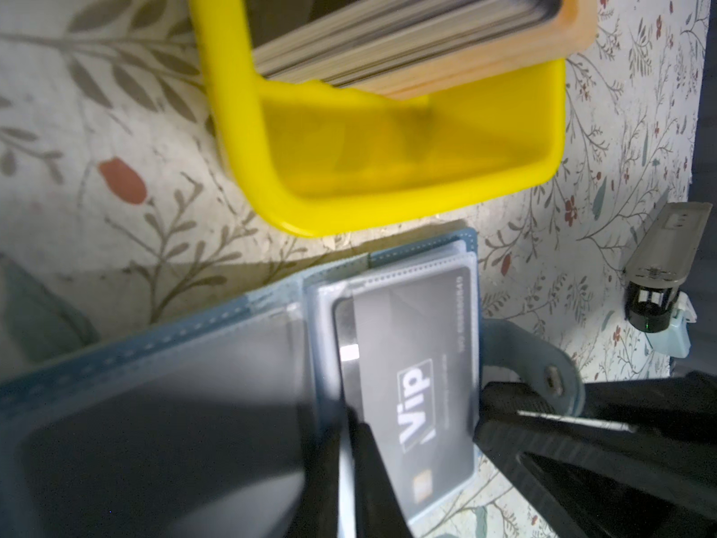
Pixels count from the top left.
**Question:** What depth would a depth sensor at the camera report for the point at (296, 389) (centimeters)? No need to be exact. Tell me briefly.
**Answer:** Maybe 9 centimeters.

**Question:** checking depth order, the point at (154, 255) or the point at (436, 131) nearer the camera? Tell me briefly.
**Answer:** It's the point at (154, 255).

**Question:** Tell me the distance from the viewpoint to the point at (619, 143). Use centimeters. No need to be exact. Tell me briefly.
**Answer:** Maybe 24 centimeters.

**Question:** How much farther away does the point at (562, 504) sit than the point at (193, 173) (centimeters)? No need to be exact. Tell me briefly.
**Answer:** The point at (562, 504) is 4 centimeters farther back.

**Question:** Based on this photo, what's the distance between the point at (619, 143) and the point at (193, 173) (centimeters)? No need to be exact. Tell me briefly.
**Answer:** They're about 30 centimeters apart.

**Question:** how far away is the point at (149, 243) from the camera in this shot
Use centimeters. No need to be exact. Tell me briefly.
**Answer:** I'd estimate 6 centimeters.

